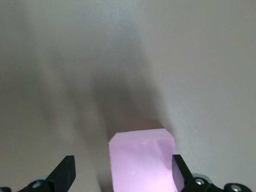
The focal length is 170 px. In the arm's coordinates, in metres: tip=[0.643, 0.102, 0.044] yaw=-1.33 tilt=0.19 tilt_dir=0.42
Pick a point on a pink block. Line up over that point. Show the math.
Pink block: pixel (142, 163)
Going straight down, the gripper lands at: (124, 157)
Gap right in the picture ≈ 0.018 m
Gap up in the picture ≈ -0.001 m
Picture right, in the arm's axes = (cos(yaw), sin(yaw)) = (cos(-1.33), sin(-1.33)) = (0.238, -0.971)
Picture up, in the arm's axes = (-sin(yaw), cos(yaw)) = (0.971, 0.238)
Move = gap right · picture right + gap up · picture up = 0.018 · (0.238, -0.971) + (-0.001) · (0.971, 0.238) = (0.003, -0.018) m
Target = tip + move = (0.643, 0.102) + (0.003, -0.018) = (0.646, 0.084) m
Distance to move = √(0.003² + (-0.018)²) = 0.018 m
Lined up already (within 0.02 m)? 0.018 < 0.02, so yes
